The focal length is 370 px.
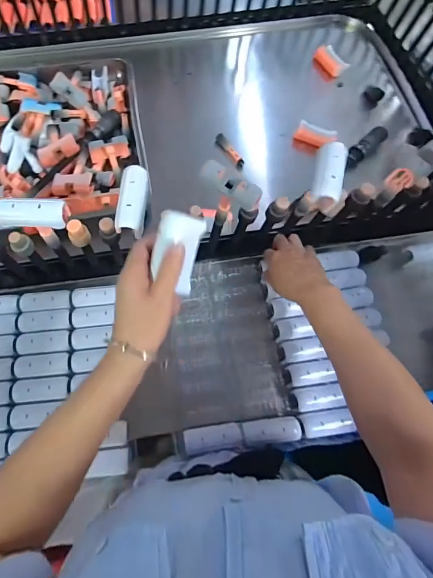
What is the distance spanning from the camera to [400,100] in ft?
2.718

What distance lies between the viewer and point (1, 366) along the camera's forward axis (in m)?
0.522

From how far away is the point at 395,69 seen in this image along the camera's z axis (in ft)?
2.680

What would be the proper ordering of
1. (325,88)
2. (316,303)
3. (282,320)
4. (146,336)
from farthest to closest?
(325,88) > (282,320) > (316,303) > (146,336)

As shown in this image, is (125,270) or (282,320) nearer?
(125,270)

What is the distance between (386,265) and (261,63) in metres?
0.741

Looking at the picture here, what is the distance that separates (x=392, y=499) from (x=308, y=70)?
1.002 m

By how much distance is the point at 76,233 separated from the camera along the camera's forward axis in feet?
1.456

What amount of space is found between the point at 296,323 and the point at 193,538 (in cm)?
36.0

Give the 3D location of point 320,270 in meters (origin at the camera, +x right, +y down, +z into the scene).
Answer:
(0.141, -0.034, 0.546)

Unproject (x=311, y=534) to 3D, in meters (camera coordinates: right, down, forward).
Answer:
(0.055, 0.148, 0.279)

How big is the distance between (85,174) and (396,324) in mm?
582

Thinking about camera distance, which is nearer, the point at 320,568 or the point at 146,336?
the point at 320,568

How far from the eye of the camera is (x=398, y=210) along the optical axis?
0.606 meters

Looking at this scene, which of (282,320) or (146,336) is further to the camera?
(282,320)

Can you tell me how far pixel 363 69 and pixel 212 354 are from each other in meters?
0.823

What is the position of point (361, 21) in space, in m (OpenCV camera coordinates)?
(0.347, -0.643, 0.830)

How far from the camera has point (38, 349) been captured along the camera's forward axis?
21.03 inches

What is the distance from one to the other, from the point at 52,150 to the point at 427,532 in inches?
26.25

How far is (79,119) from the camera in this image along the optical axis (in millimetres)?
670

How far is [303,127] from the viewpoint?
740 millimetres

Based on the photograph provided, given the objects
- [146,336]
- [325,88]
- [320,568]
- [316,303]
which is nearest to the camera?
[320,568]

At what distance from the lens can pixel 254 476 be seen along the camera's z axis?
1.526ft
